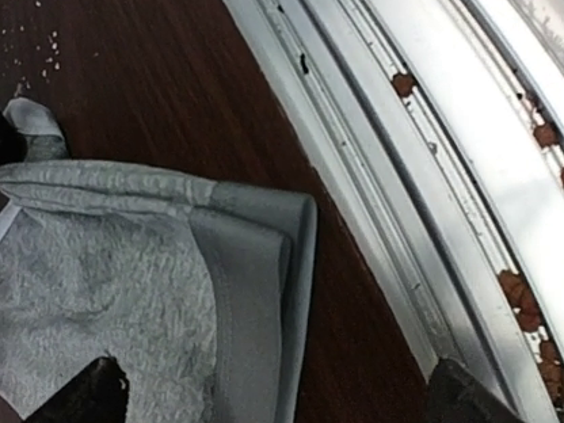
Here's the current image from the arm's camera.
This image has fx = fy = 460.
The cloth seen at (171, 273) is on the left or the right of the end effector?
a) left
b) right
a
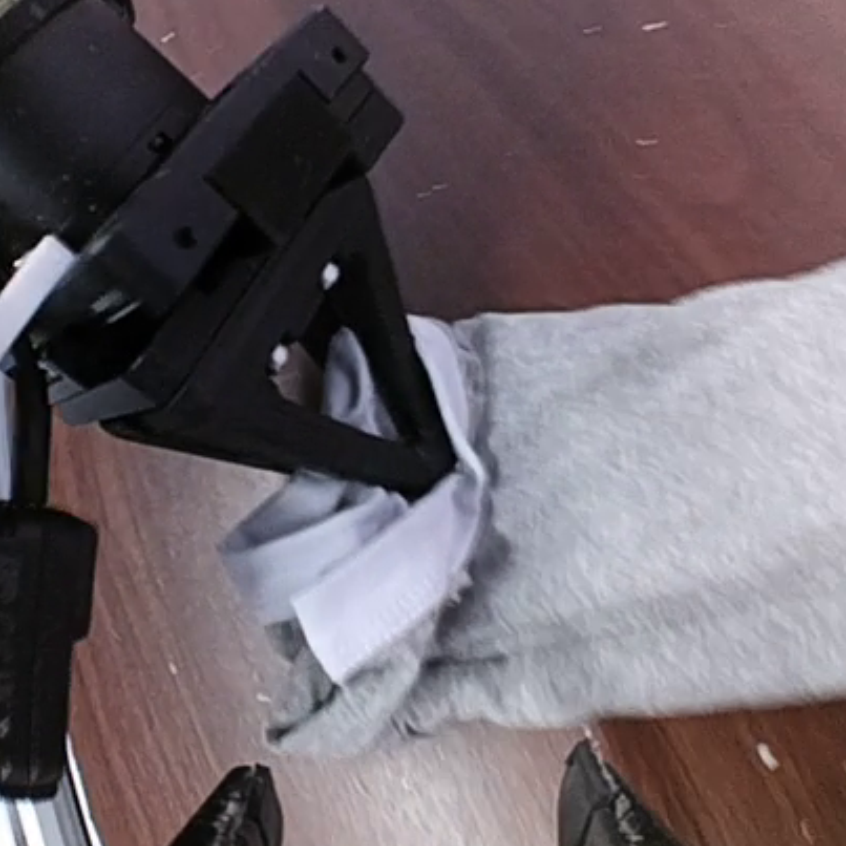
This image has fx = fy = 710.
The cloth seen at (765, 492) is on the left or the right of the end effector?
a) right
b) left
a
